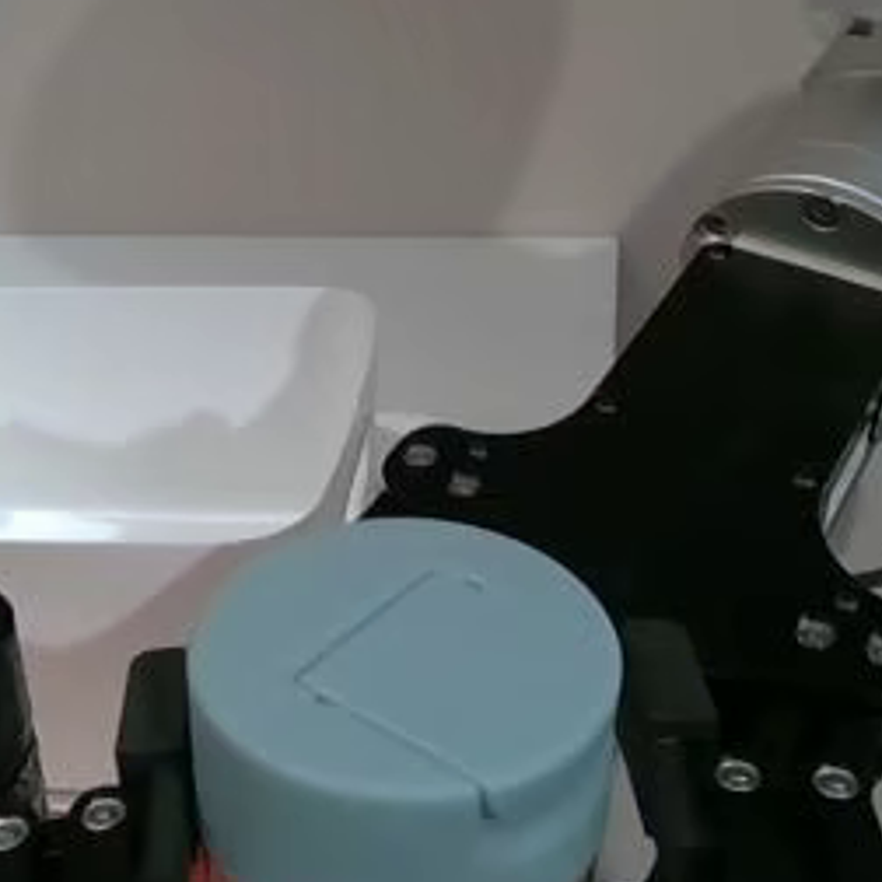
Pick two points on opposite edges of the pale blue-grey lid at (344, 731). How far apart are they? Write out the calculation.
Actual span ≈ 4.6 cm
Opposite edges: (194, 731), (610, 731)
Span in the image = 610 - 194 = 416 px
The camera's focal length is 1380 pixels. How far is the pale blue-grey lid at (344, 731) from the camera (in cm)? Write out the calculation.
Distance = focal length * actual span / span in the image = 1380 * 4.6 / 416 = 15.3 cm
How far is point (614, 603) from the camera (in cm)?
20.6
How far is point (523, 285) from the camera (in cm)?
87.6
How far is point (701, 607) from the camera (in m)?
0.205
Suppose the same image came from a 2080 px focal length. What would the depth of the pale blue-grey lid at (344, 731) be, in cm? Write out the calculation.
Distance = focal length * actual span / span in the image = 2080 * 4.6 / 416 = 23.0 cm
